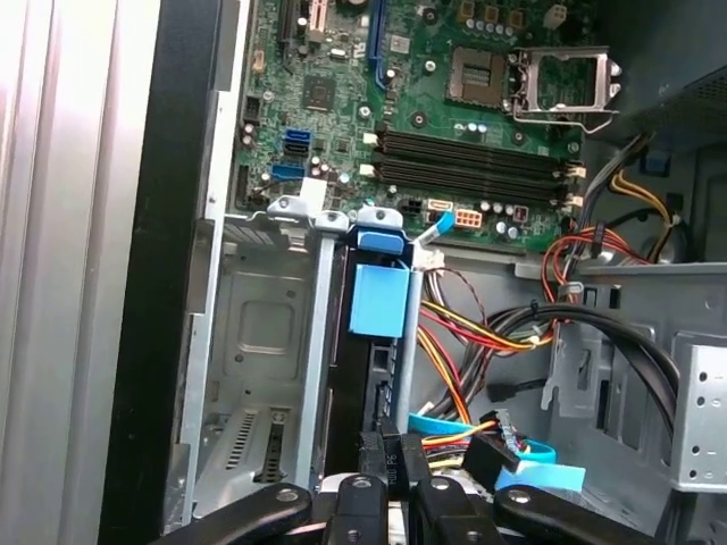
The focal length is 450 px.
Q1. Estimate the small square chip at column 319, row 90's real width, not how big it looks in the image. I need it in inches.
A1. 0.8

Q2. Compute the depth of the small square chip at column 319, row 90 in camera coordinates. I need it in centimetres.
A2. 30.4

